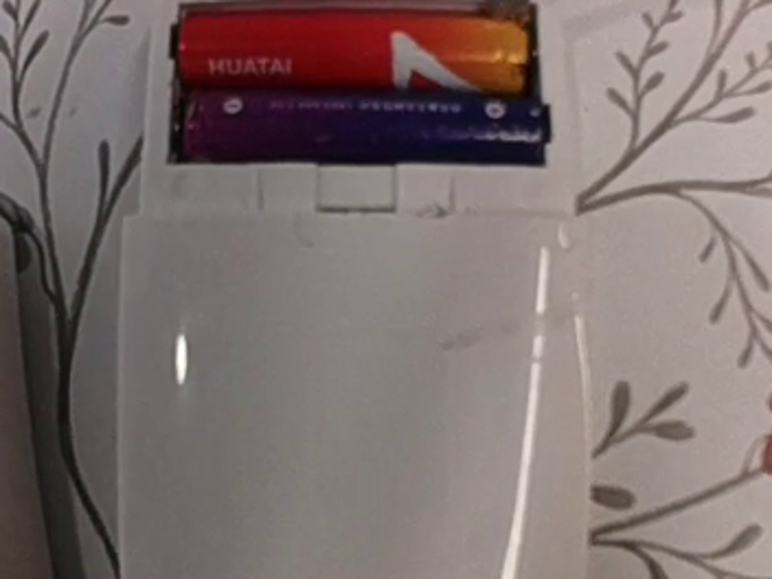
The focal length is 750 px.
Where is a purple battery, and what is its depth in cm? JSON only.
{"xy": [231, 126], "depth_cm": 8.6}
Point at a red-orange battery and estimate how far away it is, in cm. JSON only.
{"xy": [354, 49], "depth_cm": 8.6}
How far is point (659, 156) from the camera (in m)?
0.094
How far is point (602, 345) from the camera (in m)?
0.095
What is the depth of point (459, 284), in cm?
8.1
